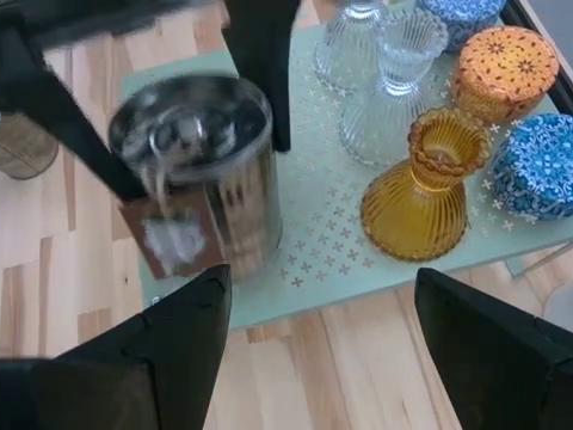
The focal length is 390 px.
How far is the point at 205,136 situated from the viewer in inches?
6.60

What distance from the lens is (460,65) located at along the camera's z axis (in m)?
0.254

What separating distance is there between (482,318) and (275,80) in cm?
14.3

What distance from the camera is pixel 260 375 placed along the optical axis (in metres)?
0.370

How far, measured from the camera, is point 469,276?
383mm

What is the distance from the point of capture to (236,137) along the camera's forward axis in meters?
0.170

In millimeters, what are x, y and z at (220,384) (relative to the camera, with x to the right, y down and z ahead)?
(-64, 162, 371)

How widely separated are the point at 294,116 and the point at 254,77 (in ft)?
0.381

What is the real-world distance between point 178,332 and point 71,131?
11.6cm

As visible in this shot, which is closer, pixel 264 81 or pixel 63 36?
pixel 63 36

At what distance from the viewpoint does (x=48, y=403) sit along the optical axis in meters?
0.037

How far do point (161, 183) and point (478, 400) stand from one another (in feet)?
0.438

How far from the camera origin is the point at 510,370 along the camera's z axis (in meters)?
0.068

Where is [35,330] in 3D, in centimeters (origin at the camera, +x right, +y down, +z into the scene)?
(-26.5, 12.2, 40.7)

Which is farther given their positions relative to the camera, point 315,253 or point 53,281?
point 53,281

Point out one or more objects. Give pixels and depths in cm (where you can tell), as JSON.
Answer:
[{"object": "amber glass cup", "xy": [421, 184]}, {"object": "silver tin", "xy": [201, 173], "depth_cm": 15.9}]

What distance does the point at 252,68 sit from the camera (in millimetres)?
180

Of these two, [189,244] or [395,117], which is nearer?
[189,244]
